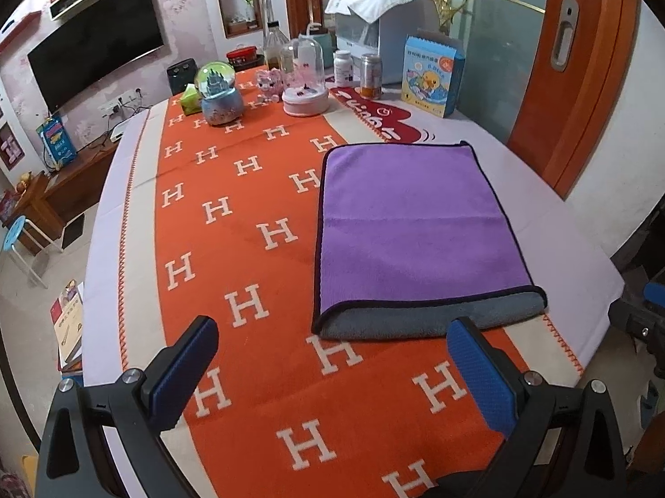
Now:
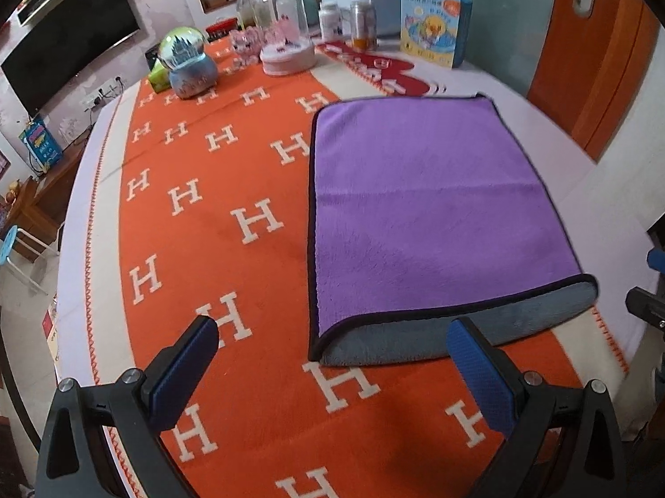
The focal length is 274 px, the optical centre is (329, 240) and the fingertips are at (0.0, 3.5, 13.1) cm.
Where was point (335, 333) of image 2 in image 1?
[331, 312]
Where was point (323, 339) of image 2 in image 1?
[322, 317]
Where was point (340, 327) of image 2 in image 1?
[335, 309]
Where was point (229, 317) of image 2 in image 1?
[252, 302]
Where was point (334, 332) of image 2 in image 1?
[331, 312]
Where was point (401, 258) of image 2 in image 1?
[383, 266]
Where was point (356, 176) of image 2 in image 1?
[354, 206]
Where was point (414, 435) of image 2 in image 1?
[388, 398]
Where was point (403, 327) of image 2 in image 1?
[381, 313]
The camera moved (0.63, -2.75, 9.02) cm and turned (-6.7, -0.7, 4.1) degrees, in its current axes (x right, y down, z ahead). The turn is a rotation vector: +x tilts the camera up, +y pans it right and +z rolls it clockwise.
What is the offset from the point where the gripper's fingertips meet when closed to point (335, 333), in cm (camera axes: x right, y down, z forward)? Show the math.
Match in image 1: (331, 312)
Lens distortion: small
Without the rotation = (331, 312) rotated by (6.7, 0.7, -4.1) degrees = (338, 278)
Parallax in y = 278 - 333 = -55 px
Pixels from centre = 278 - 240 = 38 px
Depth = (focal length * move down - pixels from centre * move ahead) / parallax = (274 * (-2.75) - 38 * 9.02) / (-55) = (-753.5 - 342.76) / (-55) = -1096.26 / (-55) = 19.9 cm
Right of the camera ≈ 0.4 cm
Down from the camera ≈ 7.0 cm
Offset = (right, down, depth) - fingertips = (0.4, 7.0, 19.9) - (0.0, 3.5, 13.1) = (0.4, 3.5, 6.8) cm
Between the fingers? no
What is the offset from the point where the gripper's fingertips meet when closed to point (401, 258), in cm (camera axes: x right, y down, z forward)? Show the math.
Match in image 1: (383, 266)
Lens distortion: small
Without the rotation = (383, 266) rotated by (6.7, 0.7, -4.1) degrees = (387, 230)
Parallax in y = 230 - 258 = -28 px
Pixels from centre = 230 - 240 = -10 px
Depth = (focal length * move down - pixels from centre * move ahead) / parallax = (274 * (-2.75) - (-10) * 9.02) / (-28) = (-753.5 - (-90.2)) / (-28) = -663.3 / (-28) = 23.7 cm
Right of the camera ≈ 6.4 cm
Down from the camera ≈ 1.6 cm
Offset = (right, down, depth) - fingertips = (6.4, 1.6, 23.7) - (0.0, 3.5, 13.1) = (6.4, -1.9, 10.6) cm
Between the fingers? no
